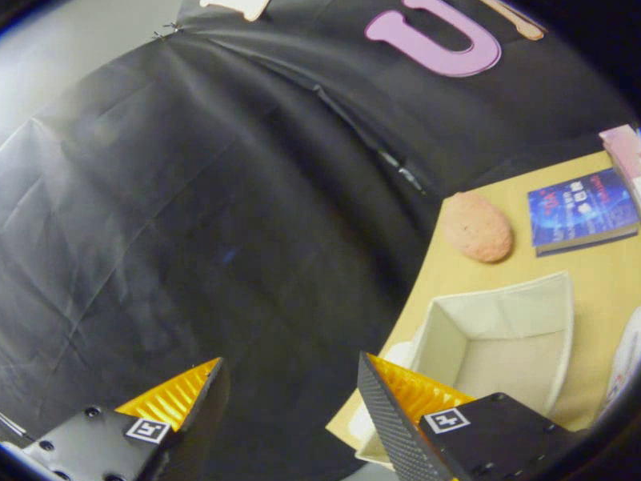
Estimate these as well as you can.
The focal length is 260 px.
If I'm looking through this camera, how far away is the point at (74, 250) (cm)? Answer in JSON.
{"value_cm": 40.0}

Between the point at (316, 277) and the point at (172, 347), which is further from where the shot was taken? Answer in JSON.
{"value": "point at (316, 277)"}

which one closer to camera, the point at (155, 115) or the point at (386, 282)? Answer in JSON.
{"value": "point at (155, 115)"}

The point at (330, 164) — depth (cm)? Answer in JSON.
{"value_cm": 73.9}

